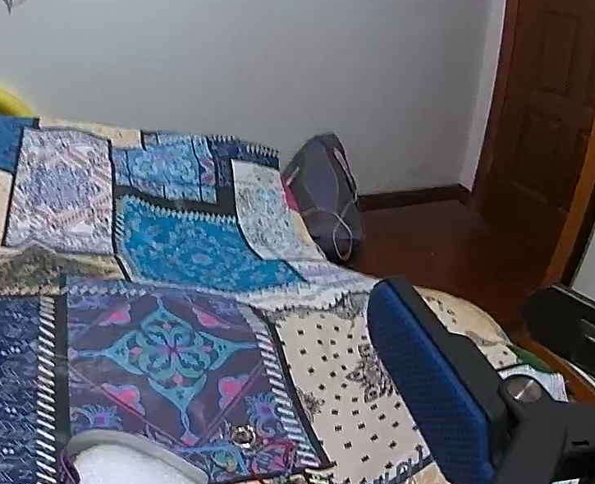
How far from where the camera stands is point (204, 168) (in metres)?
0.914

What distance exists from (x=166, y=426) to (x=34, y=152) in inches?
24.29

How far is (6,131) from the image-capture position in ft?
2.557

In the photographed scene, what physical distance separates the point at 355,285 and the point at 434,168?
1809 millimetres

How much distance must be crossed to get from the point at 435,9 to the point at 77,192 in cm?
173.8

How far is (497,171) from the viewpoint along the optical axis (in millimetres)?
2192

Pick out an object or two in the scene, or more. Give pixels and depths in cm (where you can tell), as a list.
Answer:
- bag [325,196]: 172.8 cm
- wooden door [559,3]: 171.0 cm
- patchwork bedspread [157,266]

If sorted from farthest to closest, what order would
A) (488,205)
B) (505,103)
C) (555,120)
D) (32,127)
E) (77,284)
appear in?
(488,205) → (505,103) → (555,120) → (32,127) → (77,284)

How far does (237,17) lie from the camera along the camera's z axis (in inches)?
60.95

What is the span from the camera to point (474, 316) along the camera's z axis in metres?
0.590

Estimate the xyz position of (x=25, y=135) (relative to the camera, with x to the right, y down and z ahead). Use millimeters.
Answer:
(-486, -182, 796)

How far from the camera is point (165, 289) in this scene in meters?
0.536

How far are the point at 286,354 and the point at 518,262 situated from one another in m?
1.804

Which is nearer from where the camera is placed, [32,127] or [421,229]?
[32,127]

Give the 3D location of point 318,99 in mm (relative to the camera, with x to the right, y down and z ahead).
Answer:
(90, -525, 1852)

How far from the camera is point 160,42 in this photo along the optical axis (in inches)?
57.88

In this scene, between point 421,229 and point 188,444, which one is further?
point 421,229

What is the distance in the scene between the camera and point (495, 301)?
1.777 m
